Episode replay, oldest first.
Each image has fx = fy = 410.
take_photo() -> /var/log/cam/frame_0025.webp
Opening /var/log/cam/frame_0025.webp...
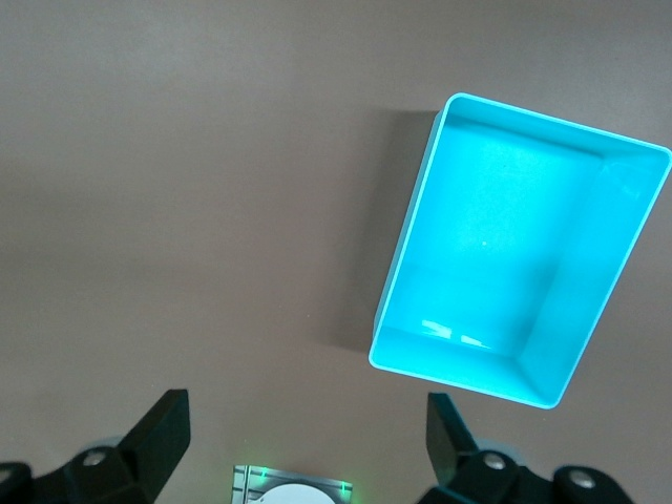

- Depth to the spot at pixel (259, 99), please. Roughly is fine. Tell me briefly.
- Roughly 50 cm.
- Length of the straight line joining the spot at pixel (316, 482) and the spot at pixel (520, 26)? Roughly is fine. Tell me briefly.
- About 71 cm.
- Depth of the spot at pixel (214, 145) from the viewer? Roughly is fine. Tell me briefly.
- Close to 52 cm.
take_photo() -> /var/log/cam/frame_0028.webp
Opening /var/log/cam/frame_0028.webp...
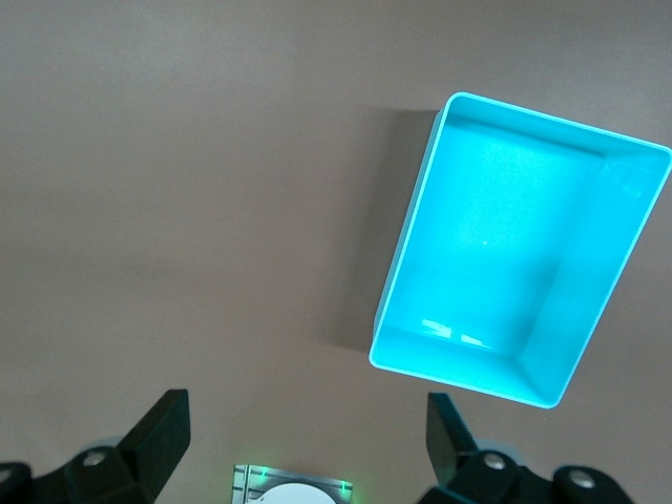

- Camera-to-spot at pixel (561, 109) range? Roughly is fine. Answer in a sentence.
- It's roughly 49 cm from the lens.
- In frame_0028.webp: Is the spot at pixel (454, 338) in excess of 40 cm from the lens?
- Yes.
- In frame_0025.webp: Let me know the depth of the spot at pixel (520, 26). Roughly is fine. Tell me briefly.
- Approximately 47 cm.
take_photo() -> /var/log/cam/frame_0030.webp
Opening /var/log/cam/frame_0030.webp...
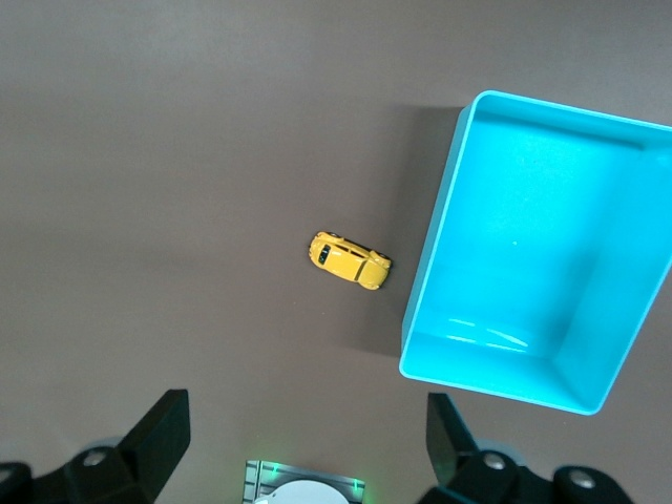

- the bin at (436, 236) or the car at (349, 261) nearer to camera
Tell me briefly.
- Should be the bin.
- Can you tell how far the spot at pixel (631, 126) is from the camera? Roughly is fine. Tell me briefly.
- 37 cm from the camera.
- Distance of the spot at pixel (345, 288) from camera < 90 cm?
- Yes.
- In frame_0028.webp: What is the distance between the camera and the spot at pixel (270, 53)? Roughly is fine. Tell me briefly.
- Roughly 49 cm from the viewpoint.
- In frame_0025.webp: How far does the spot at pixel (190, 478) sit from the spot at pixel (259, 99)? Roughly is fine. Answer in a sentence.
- That's roughly 61 cm.
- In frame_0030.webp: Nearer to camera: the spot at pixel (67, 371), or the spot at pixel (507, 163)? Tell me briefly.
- The spot at pixel (507, 163), by the look of it.
